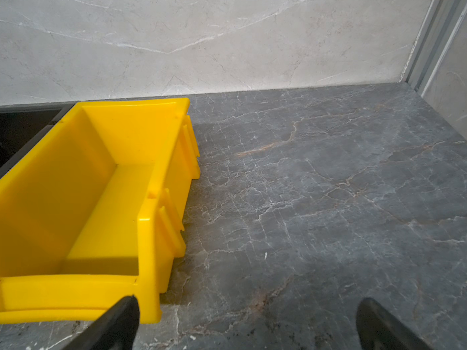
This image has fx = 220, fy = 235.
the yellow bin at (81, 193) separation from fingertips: 202 mm
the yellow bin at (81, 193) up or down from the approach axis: down
